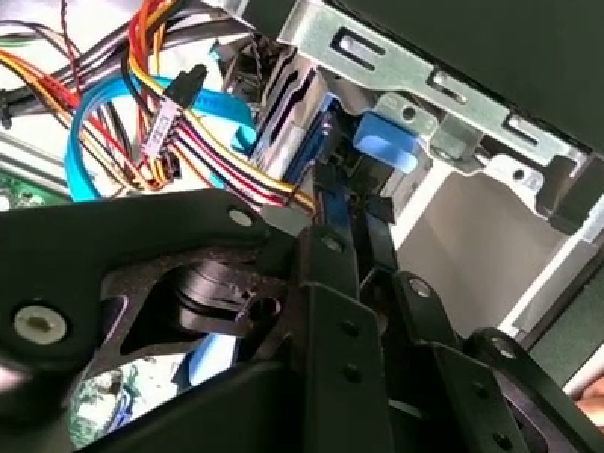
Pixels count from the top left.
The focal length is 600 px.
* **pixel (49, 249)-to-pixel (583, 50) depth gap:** 55mm
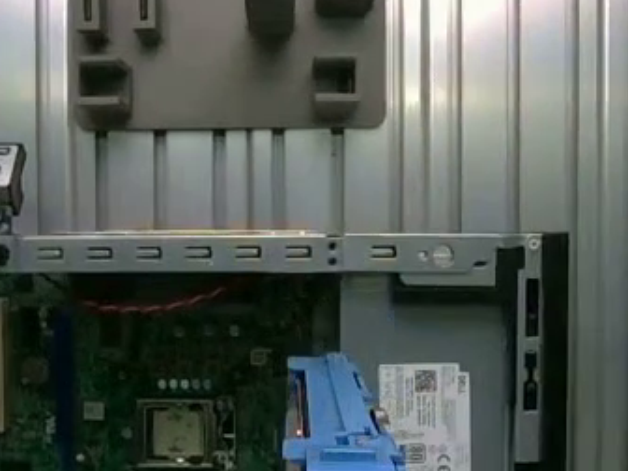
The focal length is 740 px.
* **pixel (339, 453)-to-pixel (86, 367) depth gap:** 326mm
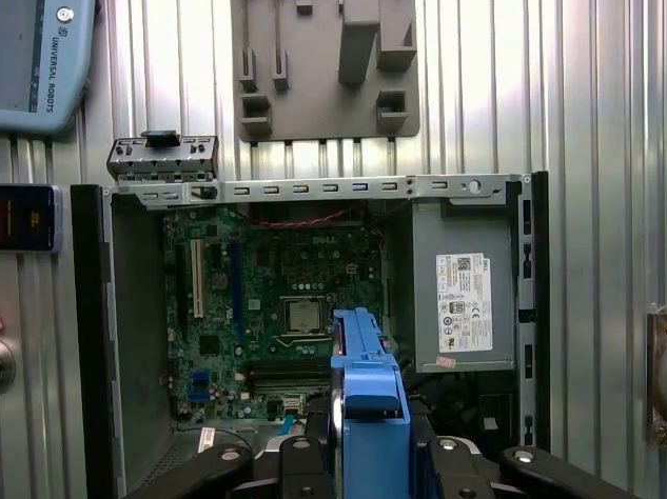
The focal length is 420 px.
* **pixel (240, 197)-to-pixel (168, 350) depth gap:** 156mm
